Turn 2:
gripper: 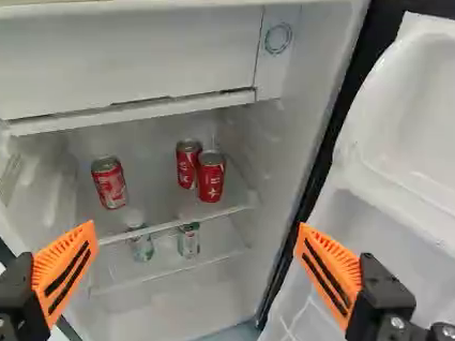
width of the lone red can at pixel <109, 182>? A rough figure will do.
Best guess: 6 cm.

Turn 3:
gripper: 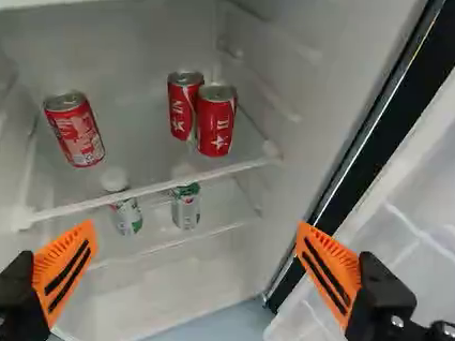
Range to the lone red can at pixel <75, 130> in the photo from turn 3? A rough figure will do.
I'd estimate 35 cm.

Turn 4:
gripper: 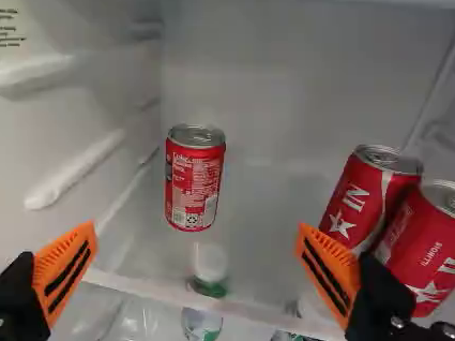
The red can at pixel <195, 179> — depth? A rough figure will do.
24 cm, roughly.

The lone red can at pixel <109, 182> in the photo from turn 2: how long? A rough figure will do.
Probably 11 cm.

